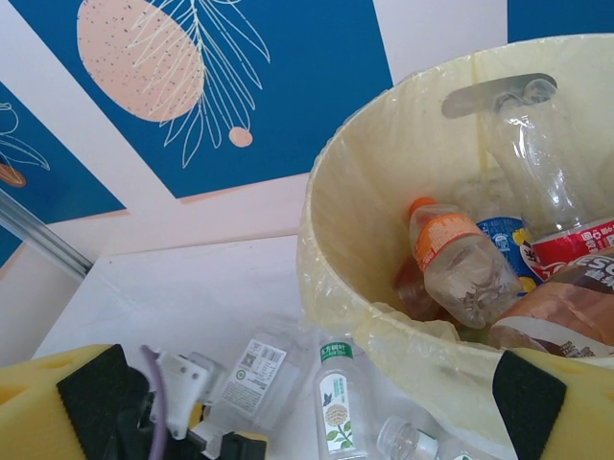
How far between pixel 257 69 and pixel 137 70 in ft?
0.55

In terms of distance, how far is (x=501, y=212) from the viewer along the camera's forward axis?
1.200 ft

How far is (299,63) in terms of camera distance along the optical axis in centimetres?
45.2

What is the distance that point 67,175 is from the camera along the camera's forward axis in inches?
27.08

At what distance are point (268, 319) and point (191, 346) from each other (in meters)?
0.14

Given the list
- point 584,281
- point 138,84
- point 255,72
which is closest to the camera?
point 584,281

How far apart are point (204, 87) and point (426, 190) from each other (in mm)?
319

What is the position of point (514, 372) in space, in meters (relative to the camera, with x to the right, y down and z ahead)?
(0.048, 0.033, 0.086)

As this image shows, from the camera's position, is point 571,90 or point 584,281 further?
point 571,90

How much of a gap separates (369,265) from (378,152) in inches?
4.07

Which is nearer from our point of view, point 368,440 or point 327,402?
point 368,440

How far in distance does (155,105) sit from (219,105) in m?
0.10

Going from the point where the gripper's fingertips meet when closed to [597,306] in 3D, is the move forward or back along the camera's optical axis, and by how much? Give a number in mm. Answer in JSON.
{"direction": "forward", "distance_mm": 109}

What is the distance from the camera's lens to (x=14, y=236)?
0.80 metres

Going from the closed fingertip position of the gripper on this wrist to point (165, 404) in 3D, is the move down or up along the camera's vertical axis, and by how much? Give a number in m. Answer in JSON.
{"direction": "down", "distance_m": 0.130}

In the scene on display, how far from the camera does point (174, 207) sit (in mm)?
704

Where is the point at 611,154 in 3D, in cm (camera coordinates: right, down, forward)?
(25.2, -6.2, 30.7)

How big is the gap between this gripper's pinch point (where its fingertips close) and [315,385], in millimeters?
368

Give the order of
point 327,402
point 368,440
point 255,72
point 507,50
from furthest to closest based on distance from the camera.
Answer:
point 255,72
point 327,402
point 368,440
point 507,50

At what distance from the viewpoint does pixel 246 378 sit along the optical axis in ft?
1.56

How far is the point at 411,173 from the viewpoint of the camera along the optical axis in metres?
0.37

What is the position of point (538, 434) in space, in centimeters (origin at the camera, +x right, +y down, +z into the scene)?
(4.9, 4.3, 7.8)

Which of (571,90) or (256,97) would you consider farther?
(256,97)

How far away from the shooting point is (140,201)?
0.71 metres

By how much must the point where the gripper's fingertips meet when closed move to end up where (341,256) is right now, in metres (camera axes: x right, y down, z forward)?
(0.025, -0.014, 0.189)

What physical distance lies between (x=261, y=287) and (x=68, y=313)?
463mm

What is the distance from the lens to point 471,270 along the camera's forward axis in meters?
0.28
